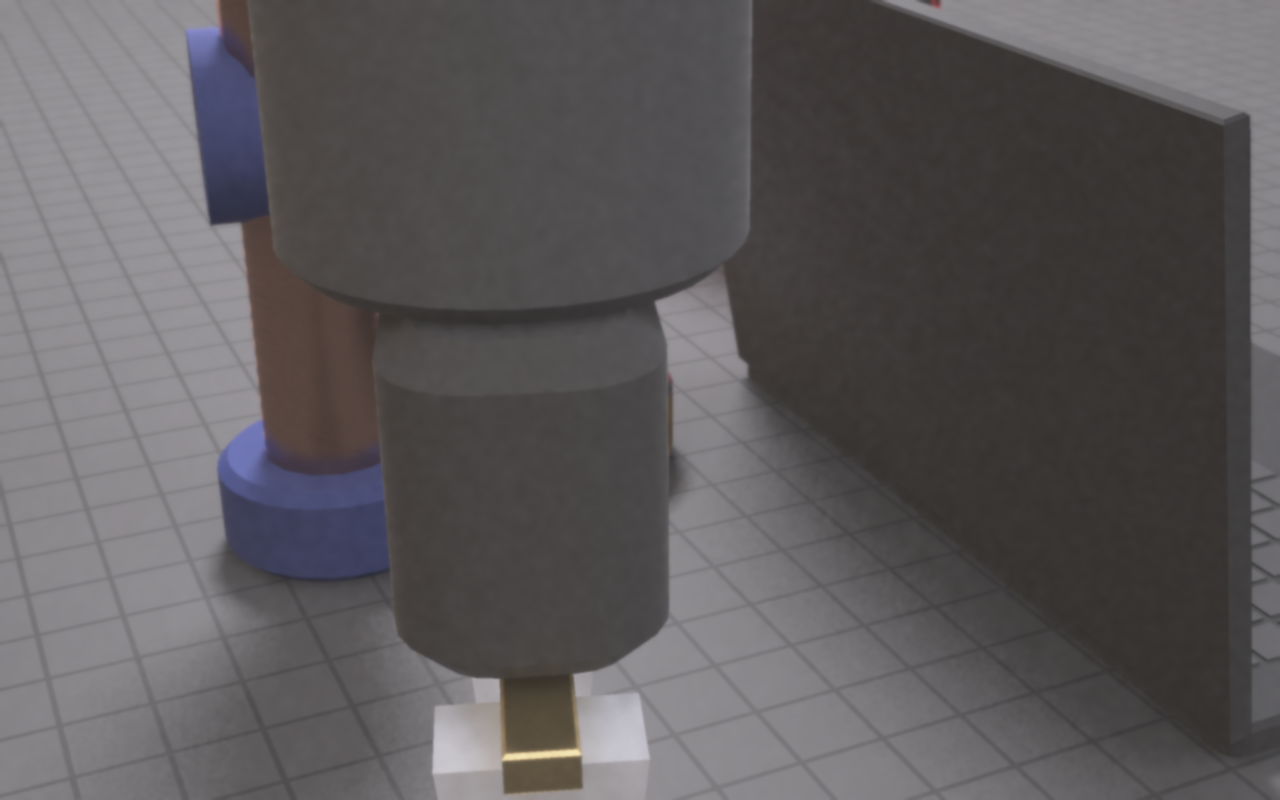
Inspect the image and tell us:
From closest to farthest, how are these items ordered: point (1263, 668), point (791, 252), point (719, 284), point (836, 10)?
1. point (1263, 668)
2. point (836, 10)
3. point (791, 252)
4. point (719, 284)

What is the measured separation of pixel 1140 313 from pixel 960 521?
0.531 feet

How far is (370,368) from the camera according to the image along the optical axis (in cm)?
57.8

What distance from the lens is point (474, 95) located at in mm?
190

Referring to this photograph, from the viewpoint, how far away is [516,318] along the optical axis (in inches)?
8.00

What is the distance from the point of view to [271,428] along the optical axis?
0.587 m

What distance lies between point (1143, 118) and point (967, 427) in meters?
0.168

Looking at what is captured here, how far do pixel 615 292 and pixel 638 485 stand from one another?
0.024m

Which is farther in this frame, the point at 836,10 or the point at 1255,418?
the point at 1255,418

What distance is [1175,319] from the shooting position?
0.439m

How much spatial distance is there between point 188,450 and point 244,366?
0.085 m

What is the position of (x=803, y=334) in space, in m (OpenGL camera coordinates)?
(0.065, 0.026, -0.669)

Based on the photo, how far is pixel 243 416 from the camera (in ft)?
2.335

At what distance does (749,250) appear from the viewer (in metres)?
0.690

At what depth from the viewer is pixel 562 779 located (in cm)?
20.5

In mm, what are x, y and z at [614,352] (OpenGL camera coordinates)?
(-3, 6, -201)

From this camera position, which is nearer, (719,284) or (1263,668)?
(1263,668)

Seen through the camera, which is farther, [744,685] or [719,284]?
[719,284]

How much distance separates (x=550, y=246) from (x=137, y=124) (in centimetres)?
100.2

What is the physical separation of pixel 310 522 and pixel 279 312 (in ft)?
0.238

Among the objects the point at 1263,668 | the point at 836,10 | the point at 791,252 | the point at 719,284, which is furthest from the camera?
the point at 719,284

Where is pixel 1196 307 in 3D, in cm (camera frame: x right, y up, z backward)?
(14.2, 2.4, -42.9)

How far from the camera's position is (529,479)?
0.663 feet
